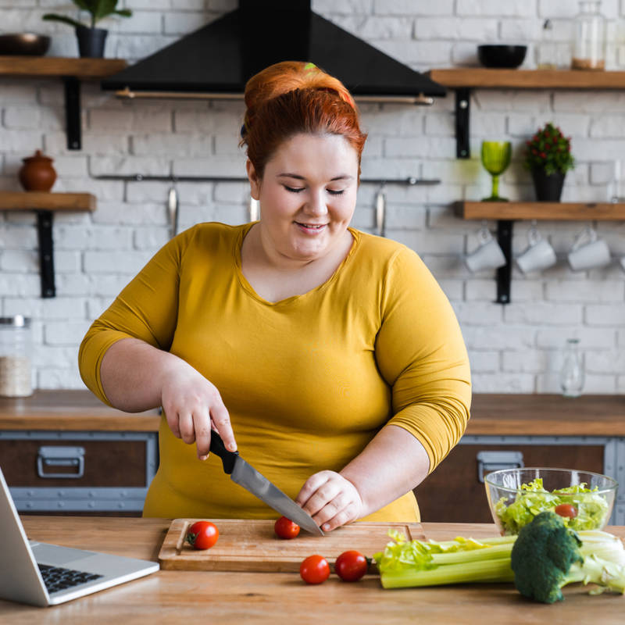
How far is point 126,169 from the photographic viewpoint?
117 inches

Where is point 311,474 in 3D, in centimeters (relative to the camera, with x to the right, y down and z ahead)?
(0, 28, 147)

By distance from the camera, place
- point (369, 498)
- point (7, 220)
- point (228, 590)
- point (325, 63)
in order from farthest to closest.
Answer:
point (7, 220)
point (325, 63)
point (369, 498)
point (228, 590)

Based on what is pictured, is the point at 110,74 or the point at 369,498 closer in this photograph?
the point at 369,498

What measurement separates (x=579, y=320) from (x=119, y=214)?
65.3 inches

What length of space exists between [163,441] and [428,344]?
0.51 meters

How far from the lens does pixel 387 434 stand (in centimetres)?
138

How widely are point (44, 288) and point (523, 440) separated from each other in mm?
1672

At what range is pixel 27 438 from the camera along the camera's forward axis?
253 centimetres

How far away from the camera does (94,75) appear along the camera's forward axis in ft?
9.03

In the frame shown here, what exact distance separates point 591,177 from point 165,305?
1943 millimetres

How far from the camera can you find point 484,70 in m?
2.79

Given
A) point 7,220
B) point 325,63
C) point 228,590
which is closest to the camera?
point 228,590

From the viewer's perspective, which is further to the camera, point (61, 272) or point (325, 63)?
point (61, 272)

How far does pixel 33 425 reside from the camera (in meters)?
2.51

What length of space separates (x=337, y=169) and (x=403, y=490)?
1.76 feet

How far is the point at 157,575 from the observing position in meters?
1.12

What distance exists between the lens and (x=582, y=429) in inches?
99.0

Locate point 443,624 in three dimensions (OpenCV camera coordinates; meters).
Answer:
(0.15, 0.35, 0.97)

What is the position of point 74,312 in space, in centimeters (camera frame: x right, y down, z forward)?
(-83, 0, 298)

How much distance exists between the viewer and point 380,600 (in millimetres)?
1041

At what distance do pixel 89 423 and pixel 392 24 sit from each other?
1.66 meters

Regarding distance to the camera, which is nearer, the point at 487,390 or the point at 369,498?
the point at 369,498
